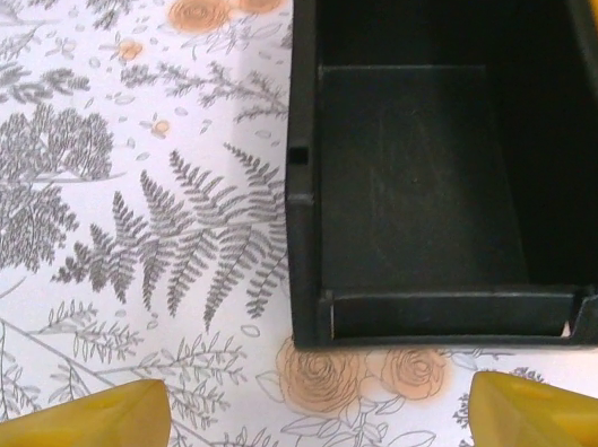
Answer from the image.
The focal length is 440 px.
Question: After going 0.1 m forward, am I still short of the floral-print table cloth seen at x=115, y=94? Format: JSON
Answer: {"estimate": true}

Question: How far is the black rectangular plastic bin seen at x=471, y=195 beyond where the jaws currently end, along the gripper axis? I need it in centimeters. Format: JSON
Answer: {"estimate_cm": 14.3}

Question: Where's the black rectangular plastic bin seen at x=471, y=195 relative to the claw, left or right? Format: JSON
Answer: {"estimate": "right"}

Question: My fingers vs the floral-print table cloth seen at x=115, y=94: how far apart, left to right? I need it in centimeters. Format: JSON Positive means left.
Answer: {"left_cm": 11.8}

